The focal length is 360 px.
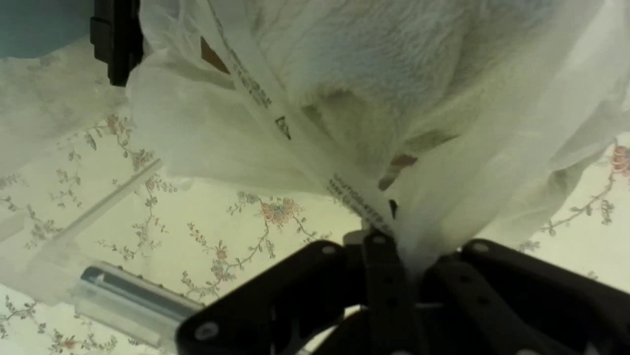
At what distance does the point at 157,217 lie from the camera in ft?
1.462

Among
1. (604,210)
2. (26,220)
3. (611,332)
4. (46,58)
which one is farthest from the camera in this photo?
(26,220)

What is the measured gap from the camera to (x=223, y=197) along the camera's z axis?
0.415m

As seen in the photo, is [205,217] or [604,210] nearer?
[604,210]

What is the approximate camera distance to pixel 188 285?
18.80 inches

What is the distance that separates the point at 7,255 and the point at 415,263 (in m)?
0.641

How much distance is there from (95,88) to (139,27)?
7.89 inches

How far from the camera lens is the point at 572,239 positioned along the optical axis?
0.338 meters

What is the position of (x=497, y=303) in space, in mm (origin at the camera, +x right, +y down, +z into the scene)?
(44, 30, 88)

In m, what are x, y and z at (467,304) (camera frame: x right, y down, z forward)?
(0.036, 0.030, 0.087)

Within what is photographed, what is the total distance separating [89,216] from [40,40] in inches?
8.67

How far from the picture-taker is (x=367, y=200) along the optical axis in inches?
5.64

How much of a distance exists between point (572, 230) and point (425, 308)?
1.038 ft

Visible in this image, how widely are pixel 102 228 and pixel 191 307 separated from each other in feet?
1.327

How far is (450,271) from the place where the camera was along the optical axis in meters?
0.101

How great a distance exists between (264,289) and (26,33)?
1.301 feet

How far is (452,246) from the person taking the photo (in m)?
0.129

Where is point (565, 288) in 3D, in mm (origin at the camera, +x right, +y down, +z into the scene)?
(68, 30, 100)

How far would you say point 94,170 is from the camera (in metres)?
0.448

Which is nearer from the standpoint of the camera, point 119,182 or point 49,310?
point 119,182

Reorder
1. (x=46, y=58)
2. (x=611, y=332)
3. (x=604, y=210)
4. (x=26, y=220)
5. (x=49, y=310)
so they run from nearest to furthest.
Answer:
(x=611, y=332) → (x=604, y=210) → (x=46, y=58) → (x=26, y=220) → (x=49, y=310)

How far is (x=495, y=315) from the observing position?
3.26 inches

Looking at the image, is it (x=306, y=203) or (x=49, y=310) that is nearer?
(x=306, y=203)
